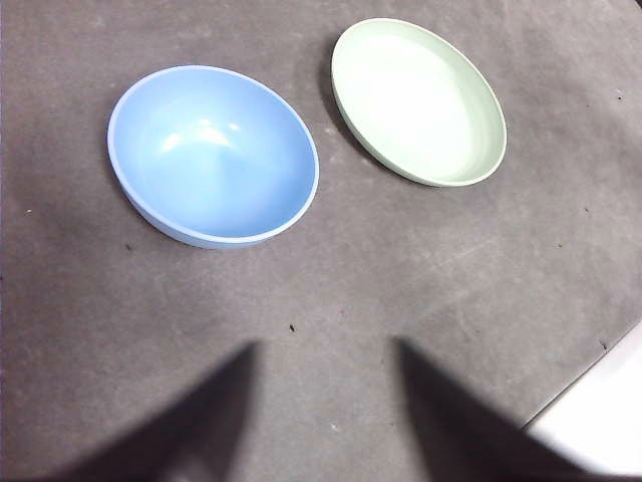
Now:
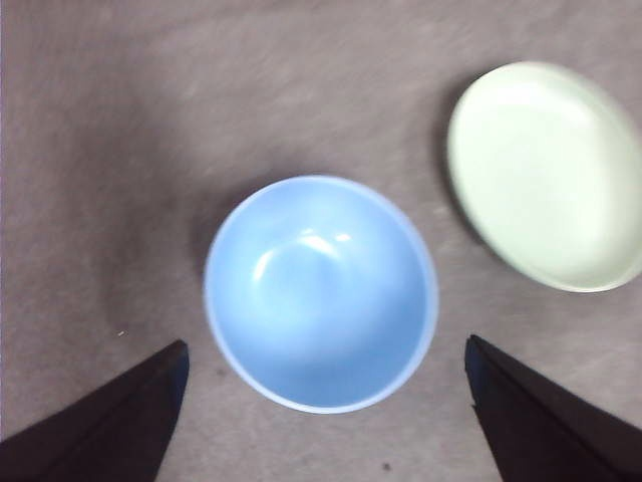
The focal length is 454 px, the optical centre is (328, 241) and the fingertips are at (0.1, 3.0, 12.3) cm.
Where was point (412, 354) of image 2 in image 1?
[300, 208]
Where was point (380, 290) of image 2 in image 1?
[273, 175]
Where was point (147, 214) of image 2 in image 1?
[55, 116]
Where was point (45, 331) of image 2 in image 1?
out of view
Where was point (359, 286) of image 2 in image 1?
[254, 172]
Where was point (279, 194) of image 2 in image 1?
[175, 78]
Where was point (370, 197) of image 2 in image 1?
[259, 85]
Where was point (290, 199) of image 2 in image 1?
[186, 86]
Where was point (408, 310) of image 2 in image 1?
[296, 183]
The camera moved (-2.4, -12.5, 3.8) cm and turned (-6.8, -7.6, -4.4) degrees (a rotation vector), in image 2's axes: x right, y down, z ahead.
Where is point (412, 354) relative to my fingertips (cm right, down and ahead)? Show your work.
Same point in image 1: (300, 208)
Lens distortion: small
With the camera's turn undone = (300, 208) rotated by (6.8, 7.6, 4.4) degrees = (365, 153)
Shift in y = 153 - 354 = -201 px
Pixels from centre = 153 - 241 = -88 px
Depth = (focal length · move down - pixels from centre · move ahead) / shift = (454 · (-12.5) - (-88) · 3.8) / (-201) = (-5675 - (-334.4)) / (-201) = -5340.6 / (-201) = 26.6 cm
Right of the camera = (x - centre x) · depth / focal length = (412 - 328) · 26.6 / 454 = 4.9 cm
Down from the camera = (y - centre y) · depth / focal length = (354 - 241) · 26.6 / 454 = 6.6 cm
From the fingertips = (right, down, depth) - fingertips = (4.9, 6.6, 26.6) - (0.1, 3.0, 12.3) = (4.8, 3.6, 14.3) cm
Would closing now pinch that exact spot? no
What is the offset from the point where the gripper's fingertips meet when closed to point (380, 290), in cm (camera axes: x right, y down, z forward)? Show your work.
Same point in image 1: (273, 175)
Lens distortion: small
With the camera's turn undone = (273, 175) rotated by (6.8, 7.6, 4.4) degrees = (340, 118)
Shift in y = 118 - 290 = -172 px
Pixels from centre = 118 - 241 = -123 px
Depth = (focal length · move down - pixels from centre · move ahead) / shift = (454 · (-12.5) - (-123) · 3.8) / (-172) = (-5675 - (-467.4)) / (-172) = -5207.6 / (-172) = 30.3 cm
Right of the camera = (x - centre x) · depth / focal length = (380 - 328) · 30.3 / 454 = 3.5 cm
Down from the camera = (y - centre y) · depth / focal length = (290 - 241) · 30.3 / 454 = 3.3 cm
From the fingertips = (right, down, depth) - fingertips = (3.5, 3.3, 30.3) - (0.1, 3.0, 12.3) = (3.4, 0.3, 18.0) cm
Would closing now pinch that exact spot? no
